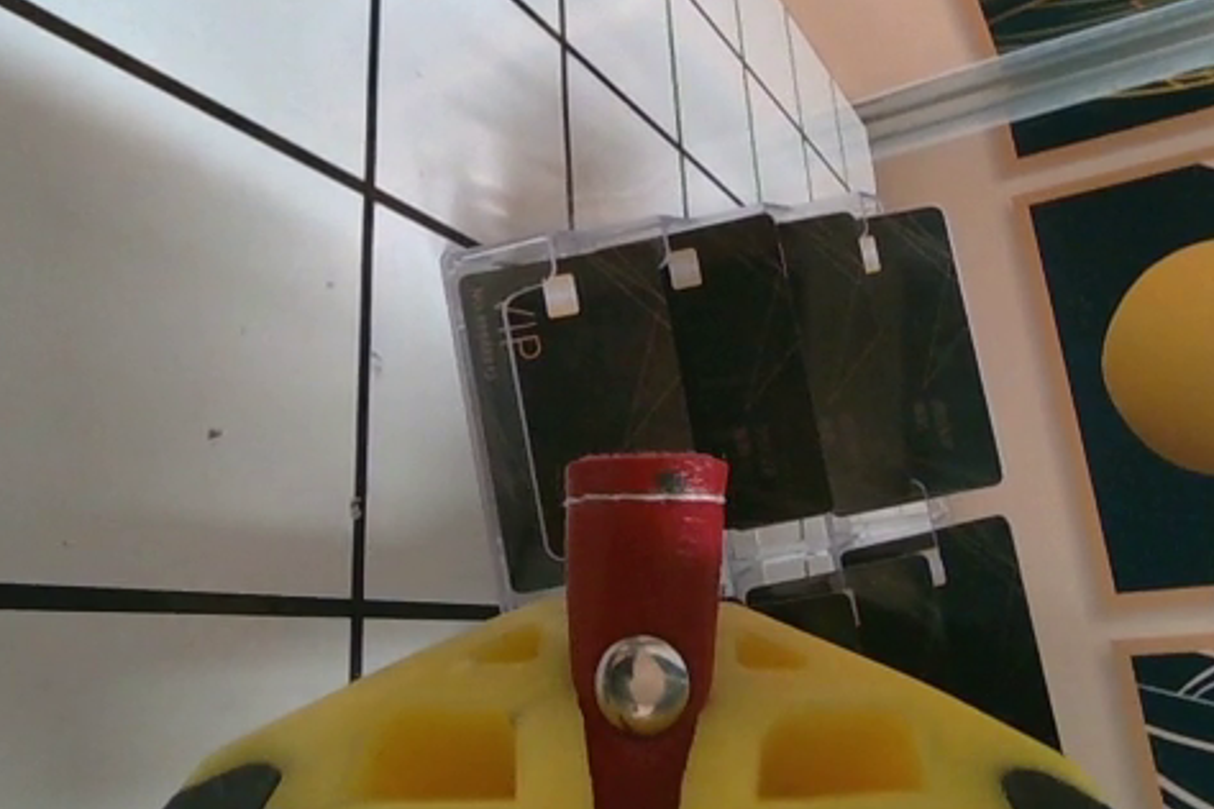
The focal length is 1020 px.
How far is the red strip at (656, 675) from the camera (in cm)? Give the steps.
Real size ≈ 1.0 cm
Opposite edges: (572, 675), (713, 675)
Apparent size = 713 - 572 = 141 px
Distance from the camera = focal length × real size / apparent size = 1020 × 1.0 / 141 = 7.2 cm
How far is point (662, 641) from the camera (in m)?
0.07
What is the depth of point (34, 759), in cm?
15.3
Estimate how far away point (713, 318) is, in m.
0.28
